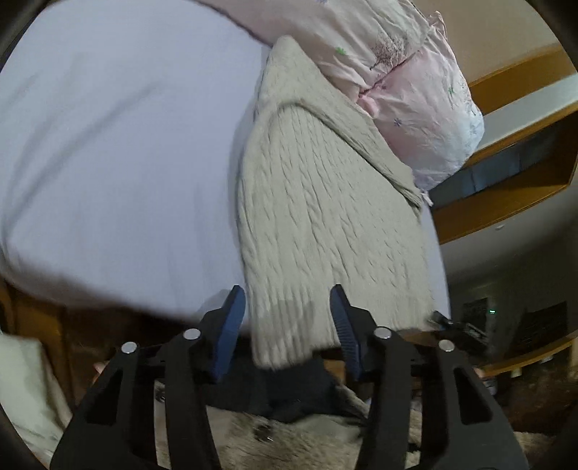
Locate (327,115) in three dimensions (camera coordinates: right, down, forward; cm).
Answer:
(5.4, -16.8, 27.6)

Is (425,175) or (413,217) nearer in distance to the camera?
(413,217)

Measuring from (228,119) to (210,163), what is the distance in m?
0.062

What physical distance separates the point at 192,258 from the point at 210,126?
0.370 ft

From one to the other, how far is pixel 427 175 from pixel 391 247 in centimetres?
50.8

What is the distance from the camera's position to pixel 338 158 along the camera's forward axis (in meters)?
0.265

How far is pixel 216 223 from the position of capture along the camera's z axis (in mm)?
138

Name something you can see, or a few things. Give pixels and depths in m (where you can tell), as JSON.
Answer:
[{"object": "white bed sheet", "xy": [119, 155], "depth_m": 0.104}, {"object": "pink floral pillow", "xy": [408, 79], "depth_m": 0.395}, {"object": "cream cable-knit sweater", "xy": [318, 202]}]

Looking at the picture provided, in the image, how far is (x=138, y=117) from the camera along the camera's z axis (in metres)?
0.119

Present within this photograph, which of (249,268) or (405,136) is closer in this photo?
(249,268)

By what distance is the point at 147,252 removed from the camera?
0.104 meters

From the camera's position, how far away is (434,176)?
625mm

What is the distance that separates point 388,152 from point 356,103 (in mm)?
142

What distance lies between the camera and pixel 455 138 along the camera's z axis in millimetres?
493

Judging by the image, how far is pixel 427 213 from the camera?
66.4cm

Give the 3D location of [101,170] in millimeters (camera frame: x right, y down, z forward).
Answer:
(-112, -40, 94)

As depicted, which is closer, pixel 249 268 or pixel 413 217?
pixel 249 268

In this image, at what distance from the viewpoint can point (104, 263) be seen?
0.280 ft
